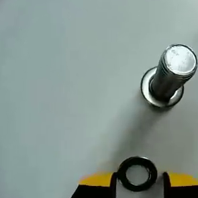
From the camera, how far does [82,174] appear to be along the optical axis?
127 mm

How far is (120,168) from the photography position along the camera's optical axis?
0.379 feet

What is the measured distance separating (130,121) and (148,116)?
0.64 inches

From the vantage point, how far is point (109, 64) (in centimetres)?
13.8

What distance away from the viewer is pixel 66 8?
17.3 centimetres

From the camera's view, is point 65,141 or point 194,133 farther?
point 65,141

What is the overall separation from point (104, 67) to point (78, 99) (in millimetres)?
39

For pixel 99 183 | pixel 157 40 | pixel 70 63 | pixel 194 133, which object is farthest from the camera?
pixel 70 63

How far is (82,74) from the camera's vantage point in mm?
144

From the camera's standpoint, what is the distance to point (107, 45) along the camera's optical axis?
0.467 feet

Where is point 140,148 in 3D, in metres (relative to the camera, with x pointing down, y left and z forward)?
(0.044, -0.036, 0.117)

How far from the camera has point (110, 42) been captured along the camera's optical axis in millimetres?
142

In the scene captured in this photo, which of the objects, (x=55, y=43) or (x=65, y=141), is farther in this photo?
(x=55, y=43)

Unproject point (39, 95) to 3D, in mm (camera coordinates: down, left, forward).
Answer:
(-5, 70, 156)

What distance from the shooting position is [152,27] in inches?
5.24

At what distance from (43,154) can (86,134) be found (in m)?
0.06

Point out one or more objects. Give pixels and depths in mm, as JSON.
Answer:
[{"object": "threaded stud", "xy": [172, 74], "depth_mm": 60}, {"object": "white counter", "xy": [48, 67], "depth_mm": 158}, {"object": "washer", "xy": [136, 173], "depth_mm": 114}]

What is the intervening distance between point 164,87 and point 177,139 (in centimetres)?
5.9
